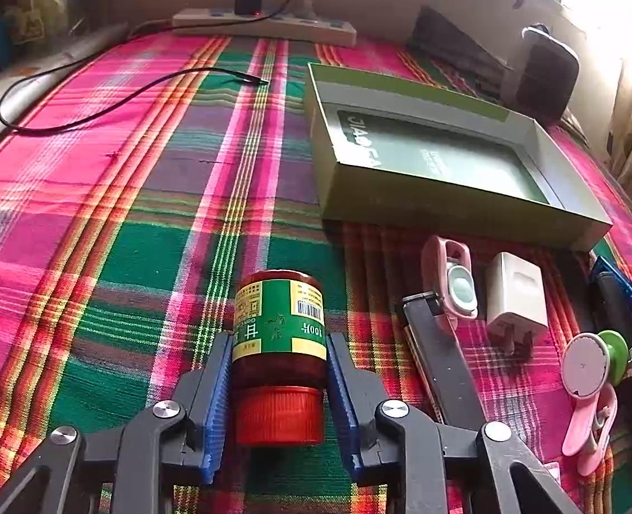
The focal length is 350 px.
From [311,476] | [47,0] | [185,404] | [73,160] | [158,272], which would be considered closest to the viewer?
[185,404]

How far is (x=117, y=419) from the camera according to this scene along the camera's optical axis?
99 millimetres

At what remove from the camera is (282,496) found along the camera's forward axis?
96 mm

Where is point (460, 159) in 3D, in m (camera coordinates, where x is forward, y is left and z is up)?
(0.254, -0.118, 0.077)

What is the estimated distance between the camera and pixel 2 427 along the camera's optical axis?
0.258 ft

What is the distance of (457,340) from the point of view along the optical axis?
0.14 metres

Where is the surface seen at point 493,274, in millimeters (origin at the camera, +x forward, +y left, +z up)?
(166, -94, -9)

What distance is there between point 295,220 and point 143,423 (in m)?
0.13

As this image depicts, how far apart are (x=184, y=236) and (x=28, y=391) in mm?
102

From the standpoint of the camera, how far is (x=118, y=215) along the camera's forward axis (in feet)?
0.51

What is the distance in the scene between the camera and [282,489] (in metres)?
0.10

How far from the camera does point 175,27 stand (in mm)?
359

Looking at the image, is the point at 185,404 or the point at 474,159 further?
the point at 474,159

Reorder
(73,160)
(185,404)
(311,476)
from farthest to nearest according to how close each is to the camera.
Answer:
(73,160) > (311,476) > (185,404)

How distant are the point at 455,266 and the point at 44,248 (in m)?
0.20

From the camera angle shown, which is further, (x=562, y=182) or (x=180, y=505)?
(x=562, y=182)

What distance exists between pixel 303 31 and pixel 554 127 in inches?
16.70

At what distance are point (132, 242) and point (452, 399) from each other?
15.6 cm

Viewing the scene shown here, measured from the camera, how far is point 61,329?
0.11 m

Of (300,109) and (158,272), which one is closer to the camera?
(158,272)

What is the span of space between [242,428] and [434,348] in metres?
0.08

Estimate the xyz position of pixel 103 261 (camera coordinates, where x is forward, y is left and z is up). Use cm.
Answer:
(13.8, 9.7, -0.2)

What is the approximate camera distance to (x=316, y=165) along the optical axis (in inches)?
7.72
